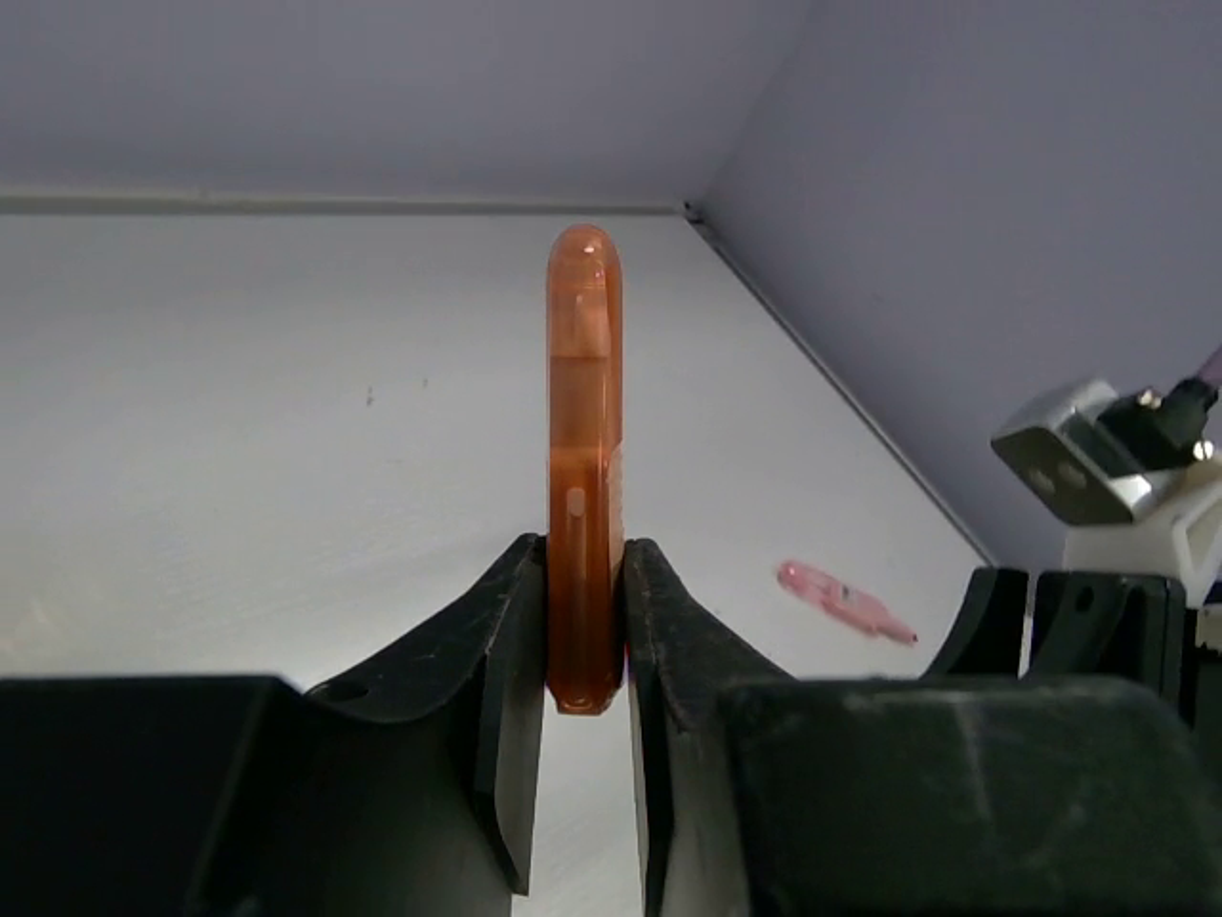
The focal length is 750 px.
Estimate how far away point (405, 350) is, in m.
0.527
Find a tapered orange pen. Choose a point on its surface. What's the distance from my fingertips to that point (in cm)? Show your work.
Where the fingertips would meet: pixel (586, 551), depth ≈ 14.9 cm
Tapered orange pen: pixel (583, 268), depth ≈ 11.9 cm
Ahead = object depth − fingertip depth = 11.9 − 14.9 = -3.0 cm
Right of the fingertips ≈ 0.1 cm
Down from the fingertips ≈ -4.8 cm
Distance = √(ahead² + right² + down²) = √((-3.0)² + 0.1² + (-4.8)²) = 5.7 cm
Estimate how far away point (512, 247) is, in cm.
66.2
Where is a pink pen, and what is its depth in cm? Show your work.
Location: (816, 587)
Edge pixels: (777, 569), (915, 638)
Apparent size = √((915 − 777)² + (638 − 569)²) = 154 px
Actual size ≈ 11.9 cm
Distance = focal length × actual size ÷ apparent size = 750 × 11.9 ÷ 154 = 58.0 cm
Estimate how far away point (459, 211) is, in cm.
66.5
